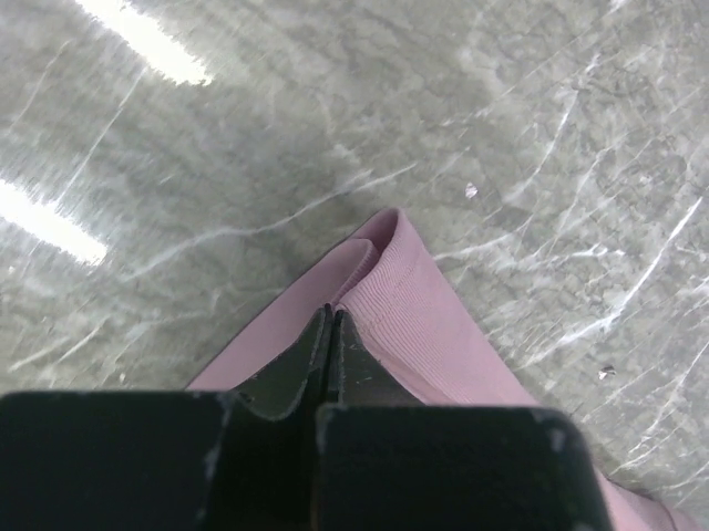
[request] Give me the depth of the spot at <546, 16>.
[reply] Roughly 19.7 centimeters
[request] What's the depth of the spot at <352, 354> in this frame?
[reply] Roughly 10.1 centimeters
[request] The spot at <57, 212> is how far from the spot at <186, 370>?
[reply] Roughly 8.2 centimeters
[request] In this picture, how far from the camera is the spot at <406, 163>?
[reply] Roughly 19.6 centimeters
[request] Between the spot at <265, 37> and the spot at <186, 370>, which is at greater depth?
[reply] The spot at <186, 370>
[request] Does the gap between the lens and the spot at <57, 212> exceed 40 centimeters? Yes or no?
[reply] No
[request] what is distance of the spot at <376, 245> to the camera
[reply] Roughly 19.5 centimeters
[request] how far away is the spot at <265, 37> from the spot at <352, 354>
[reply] Roughly 12.7 centimeters
